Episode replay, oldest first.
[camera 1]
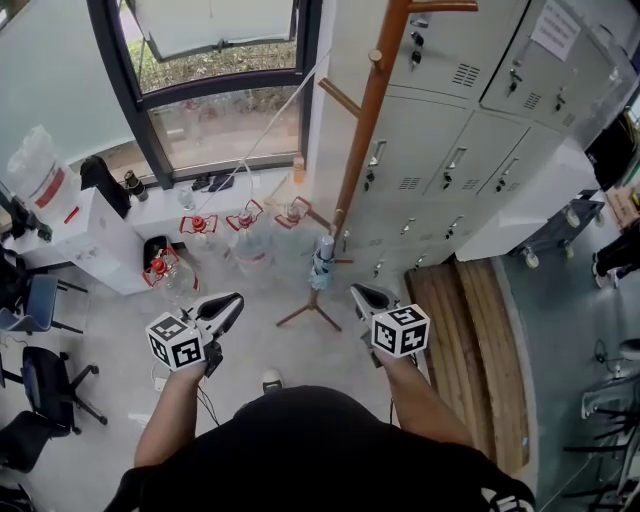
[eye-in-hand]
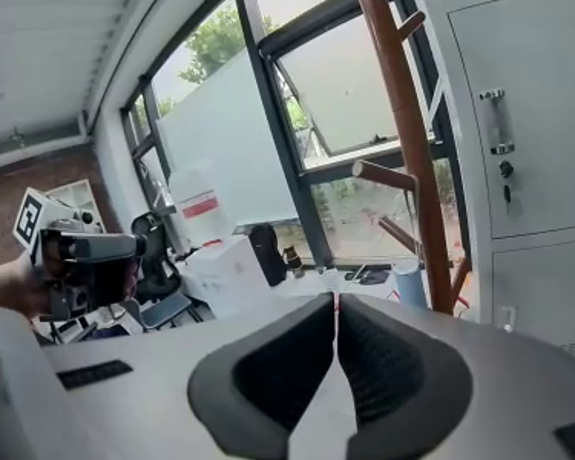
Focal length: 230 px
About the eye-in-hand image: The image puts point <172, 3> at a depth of 1.24 m.
